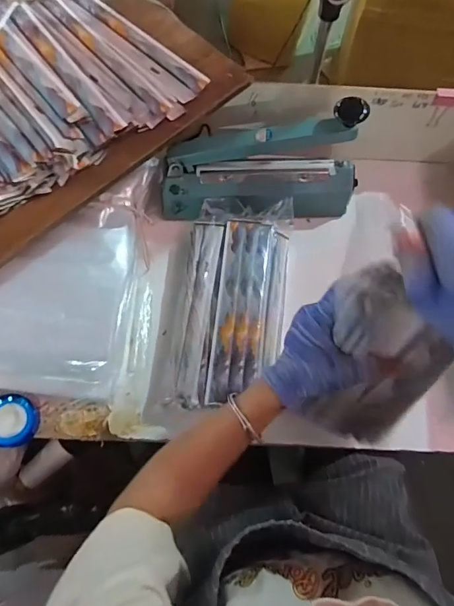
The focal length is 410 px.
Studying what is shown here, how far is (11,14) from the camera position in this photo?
0.583m

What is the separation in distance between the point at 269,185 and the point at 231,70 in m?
0.172

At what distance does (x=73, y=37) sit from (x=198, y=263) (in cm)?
36.5

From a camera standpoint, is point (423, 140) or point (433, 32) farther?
point (433, 32)

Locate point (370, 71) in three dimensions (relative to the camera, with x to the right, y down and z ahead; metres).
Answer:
(0.484, -0.780, 1.389)

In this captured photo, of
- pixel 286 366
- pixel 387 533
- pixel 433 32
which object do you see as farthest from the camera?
pixel 433 32

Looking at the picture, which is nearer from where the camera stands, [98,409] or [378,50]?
[98,409]

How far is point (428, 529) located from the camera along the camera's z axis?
1195 mm

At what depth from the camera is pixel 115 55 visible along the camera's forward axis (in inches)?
23.10

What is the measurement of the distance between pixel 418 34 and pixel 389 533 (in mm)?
1404

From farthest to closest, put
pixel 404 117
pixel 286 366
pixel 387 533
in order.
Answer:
1. pixel 404 117
2. pixel 387 533
3. pixel 286 366

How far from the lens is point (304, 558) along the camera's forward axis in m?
0.325

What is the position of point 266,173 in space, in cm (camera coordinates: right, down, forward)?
(6.2, -20.0, 63.6)

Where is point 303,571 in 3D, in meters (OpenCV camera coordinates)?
(0.058, 0.204, 0.312)

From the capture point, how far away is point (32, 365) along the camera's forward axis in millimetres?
570

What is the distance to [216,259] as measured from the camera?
610mm

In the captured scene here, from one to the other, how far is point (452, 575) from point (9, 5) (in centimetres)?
163.6

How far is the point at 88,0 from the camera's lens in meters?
0.635

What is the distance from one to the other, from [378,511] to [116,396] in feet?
1.298

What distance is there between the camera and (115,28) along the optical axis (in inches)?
24.06

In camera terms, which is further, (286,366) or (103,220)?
(103,220)

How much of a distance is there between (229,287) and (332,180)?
0.242 m

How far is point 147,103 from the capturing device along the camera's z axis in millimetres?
554
